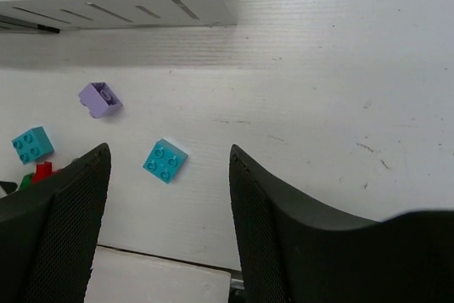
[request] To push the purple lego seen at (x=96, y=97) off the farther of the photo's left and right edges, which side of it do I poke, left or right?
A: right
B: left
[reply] B
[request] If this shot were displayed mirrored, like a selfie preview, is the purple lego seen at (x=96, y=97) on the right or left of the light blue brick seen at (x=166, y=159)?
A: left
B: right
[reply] B
